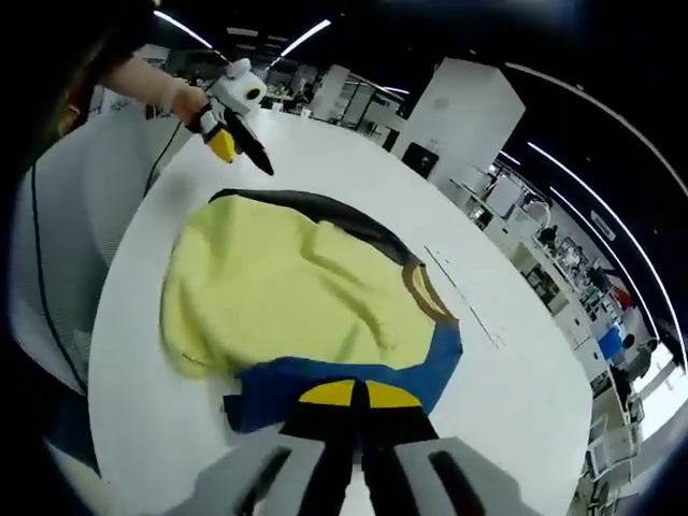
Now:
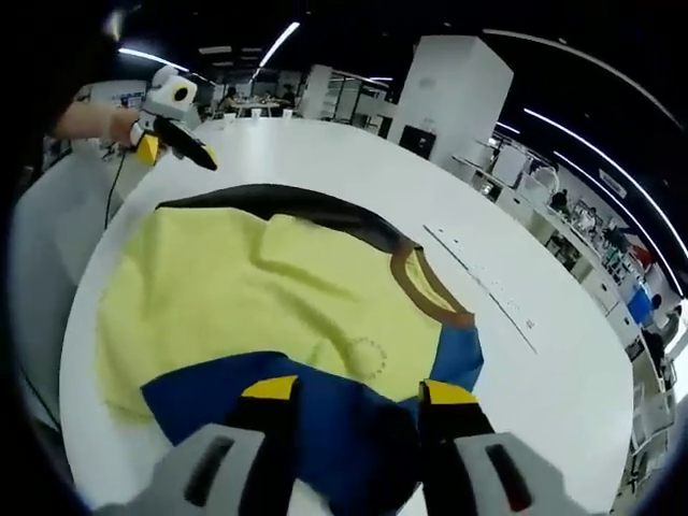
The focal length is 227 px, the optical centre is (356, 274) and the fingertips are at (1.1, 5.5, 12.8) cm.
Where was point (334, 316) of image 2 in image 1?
[365, 305]
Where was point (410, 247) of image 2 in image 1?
[416, 263]
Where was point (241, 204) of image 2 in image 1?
[297, 207]
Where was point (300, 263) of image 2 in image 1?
[340, 262]
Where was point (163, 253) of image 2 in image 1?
[235, 235]
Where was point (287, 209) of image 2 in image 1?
[330, 217]
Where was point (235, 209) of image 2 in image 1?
[294, 209]
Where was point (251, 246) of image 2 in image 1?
[302, 242]
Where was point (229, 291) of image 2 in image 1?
[287, 276]
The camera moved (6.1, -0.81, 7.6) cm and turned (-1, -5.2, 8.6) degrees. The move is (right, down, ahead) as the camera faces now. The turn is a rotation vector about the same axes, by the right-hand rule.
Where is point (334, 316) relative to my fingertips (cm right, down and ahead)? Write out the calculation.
Same point in image 1: (365, 305)
Lens distortion: small
Without the rotation = (365, 305) rotated by (1, 5.2, -8.6) degrees = (390, 298)
Disparity in x = 390 - 334 = 56 px
Pixels from centre = 390 - 356 = 34 px
Depth = (focal length × move right - pixels from centre × move ahead) / disparity = (227 × 6.1 - 34 × 7.6) / 56 = (1384.7 - 258.4) / 56 = 1126.3 / 56 = 20.1 cm
Right of the camera = (x - centre x) × depth / focal length = (334 - 356) × 20.1 / 227 = -1.9 cm
Down from the camera = (y - centre y) × depth / focal length = (316 - 274) × 20.1 / 227 = 3.7 cm
Offset = (right, down, depth) - fingertips = (-1.9, 3.7, 20.1) - (1.1, 5.5, 12.8) = (-3.0, -1.8, 7.3) cm
Between the fingers? no
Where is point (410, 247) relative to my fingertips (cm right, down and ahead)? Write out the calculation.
Same point in image 1: (416, 263)
Lens distortion: small
Without the rotation = (416, 263) rotated by (1, 5.2, -8.6) degrees = (436, 248)
Disparity in x = 436 - 410 = 26 px
Pixels from centre = 436 - 356 = 80 px
Depth = (focal length × move right - pixels from centre × move ahead) / disparity = (227 × 6.1 - 80 × 7.6) / 26 = (1384.7 - 608) / 26 = 776.7 / 26 = 29.9 cm
Right of the camera = (x - centre x) × depth / focal length = (410 - 356) × 29.9 / 227 = 7.1 cm
Down from the camera = (y - centre y) × depth / focal length = (247 - 274) × 29.9 / 227 = -3.6 cm
Offset = (right, down, depth) - fingertips = (7.1, -3.6, 29.9) - (1.1, 5.5, 12.8) = (6.0, -9.1, 17.1) cm
Between the fingers? no
